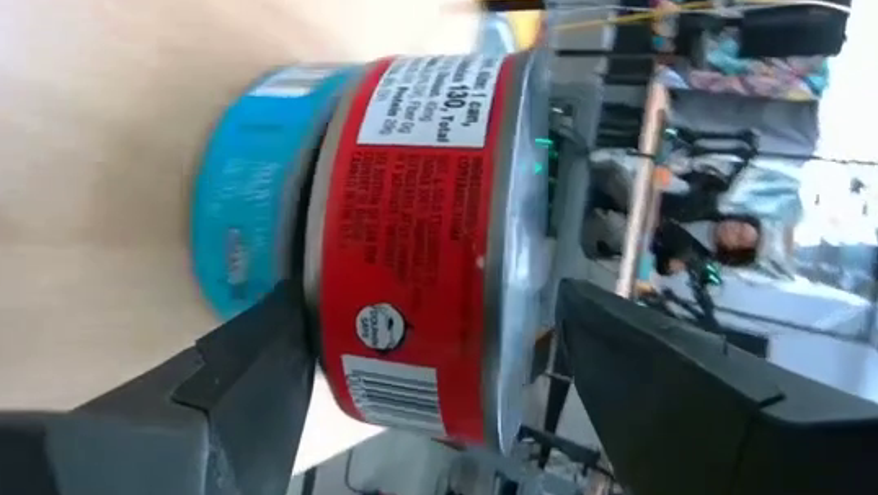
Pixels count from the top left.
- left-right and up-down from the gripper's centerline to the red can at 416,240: 0.7 cm left, 1.6 cm up
